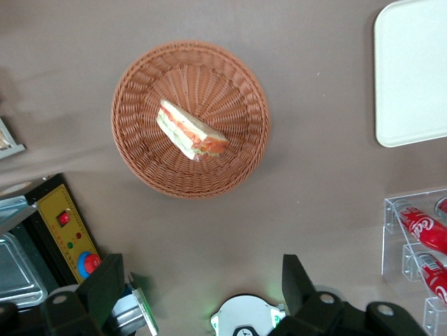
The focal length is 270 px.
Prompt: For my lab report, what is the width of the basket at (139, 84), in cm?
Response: Around 29.3 centimeters.

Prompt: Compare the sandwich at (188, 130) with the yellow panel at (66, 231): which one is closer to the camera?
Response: The sandwich.

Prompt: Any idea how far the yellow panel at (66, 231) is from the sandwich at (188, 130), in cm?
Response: Around 35.1 centimeters.

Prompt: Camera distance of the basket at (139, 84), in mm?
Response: Around 502 millimeters.

